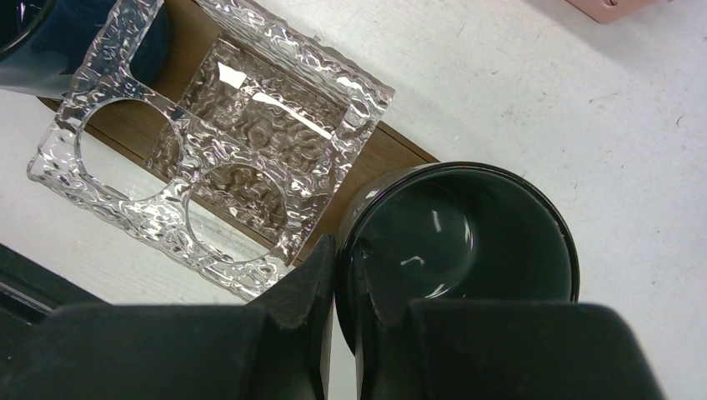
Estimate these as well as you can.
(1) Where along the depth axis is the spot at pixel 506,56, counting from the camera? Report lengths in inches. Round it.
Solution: Approximately 9 inches
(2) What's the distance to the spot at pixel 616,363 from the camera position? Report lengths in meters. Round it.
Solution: Approximately 0.03 meters
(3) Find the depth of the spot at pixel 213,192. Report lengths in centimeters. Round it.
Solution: Approximately 21 centimeters
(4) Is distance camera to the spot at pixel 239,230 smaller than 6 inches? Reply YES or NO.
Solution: NO
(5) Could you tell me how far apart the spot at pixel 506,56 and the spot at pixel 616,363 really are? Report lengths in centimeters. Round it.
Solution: Approximately 25 centimeters
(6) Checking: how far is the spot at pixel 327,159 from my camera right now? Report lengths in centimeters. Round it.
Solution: Approximately 13 centimeters
